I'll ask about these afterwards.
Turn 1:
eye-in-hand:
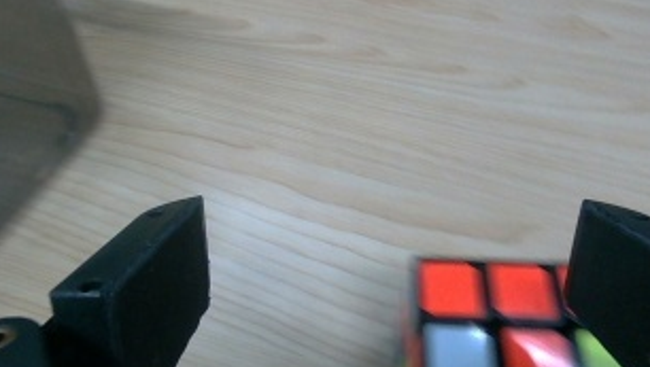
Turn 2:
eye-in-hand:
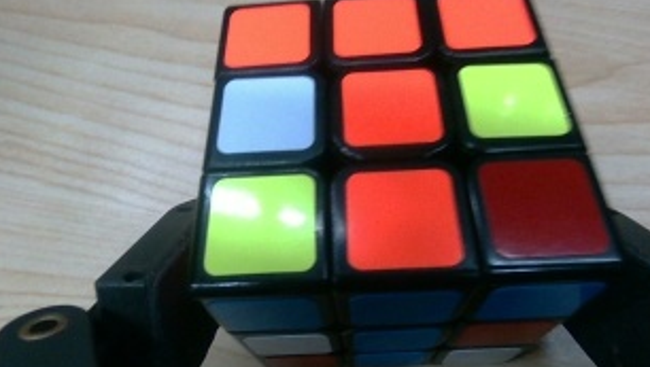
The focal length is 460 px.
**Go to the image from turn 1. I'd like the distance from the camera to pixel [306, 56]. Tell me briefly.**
Somewhere near 27.3 centimeters.

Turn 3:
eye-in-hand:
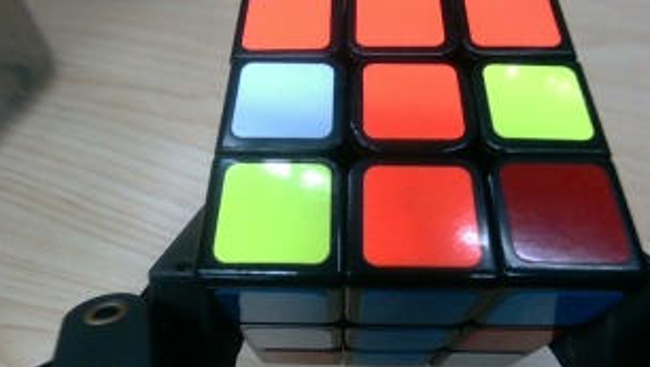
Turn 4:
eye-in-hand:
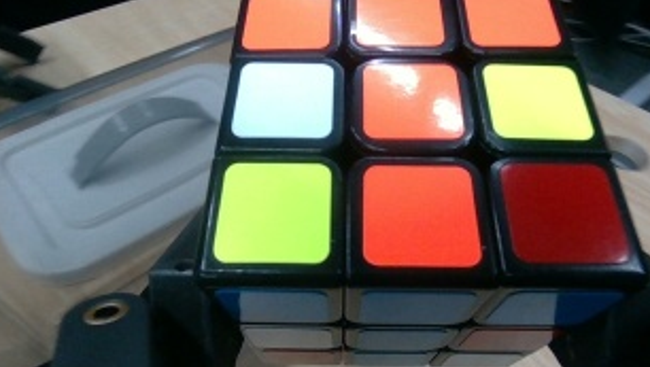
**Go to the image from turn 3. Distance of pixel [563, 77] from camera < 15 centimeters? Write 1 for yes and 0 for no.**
1

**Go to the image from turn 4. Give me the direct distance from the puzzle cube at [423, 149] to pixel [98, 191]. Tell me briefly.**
Roughly 35.5 centimeters.

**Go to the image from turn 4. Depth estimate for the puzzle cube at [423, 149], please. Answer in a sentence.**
It's about 5.9 centimeters away.

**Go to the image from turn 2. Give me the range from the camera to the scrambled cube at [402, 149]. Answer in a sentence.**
It's roughly 5.9 centimeters from the lens.

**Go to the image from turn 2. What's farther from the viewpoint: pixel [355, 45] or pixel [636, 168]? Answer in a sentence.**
Pixel [636, 168] is farther.

